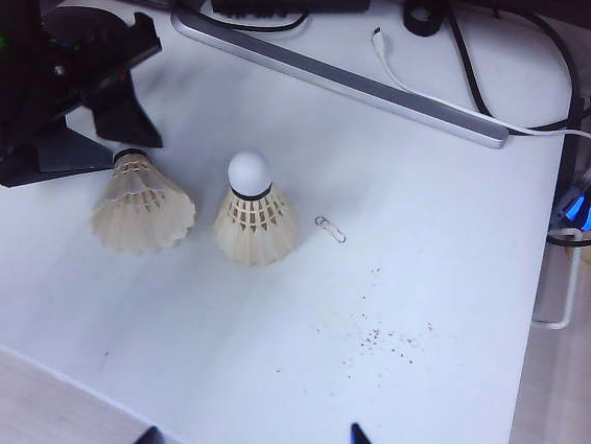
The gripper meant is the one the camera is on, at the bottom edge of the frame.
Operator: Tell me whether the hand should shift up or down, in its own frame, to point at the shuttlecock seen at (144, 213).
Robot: down
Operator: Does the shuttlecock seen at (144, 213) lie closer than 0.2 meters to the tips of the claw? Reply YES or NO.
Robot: NO
